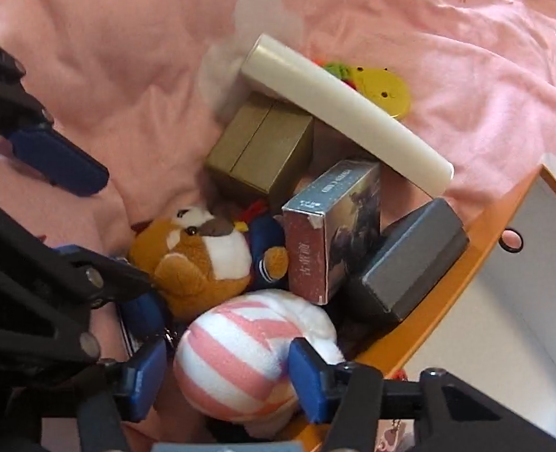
**Question:** Would you say the surface at (274, 282) or the pink-striped plush located at (235, 356) is farther from the camera?
**Answer:** the surface at (274, 282)

**Question:** Of the surface at (20, 415) and the surface at (394, 255), which is a longer way from the camera?
**Answer:** the surface at (394, 255)

**Question:** how far away is the surface at (410, 388) from the camera in this shot
Report lengths in centimetres.
**Answer:** 8.8cm

